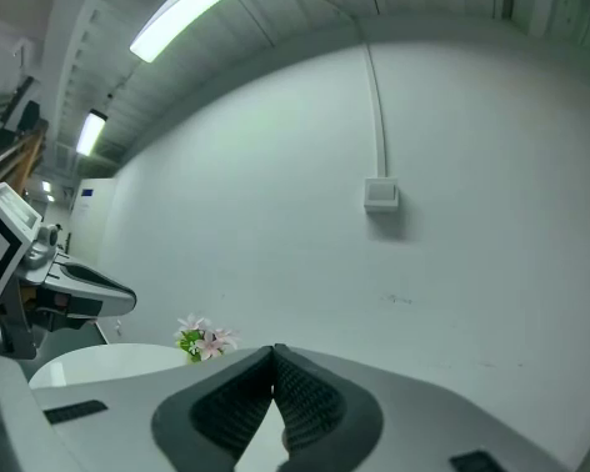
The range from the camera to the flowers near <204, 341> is 14.8 inches.
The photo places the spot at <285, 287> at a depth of 22.2 inches.
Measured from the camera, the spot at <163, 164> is 48.4 inches away.
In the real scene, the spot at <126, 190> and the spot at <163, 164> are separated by 34.4 inches, point to point.
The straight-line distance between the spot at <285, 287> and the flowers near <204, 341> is 10.9 inches.
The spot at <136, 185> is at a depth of 56.6 inches.
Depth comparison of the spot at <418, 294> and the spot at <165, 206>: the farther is the spot at <165, 206>.
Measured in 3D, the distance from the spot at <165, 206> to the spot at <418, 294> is 51.8 inches.
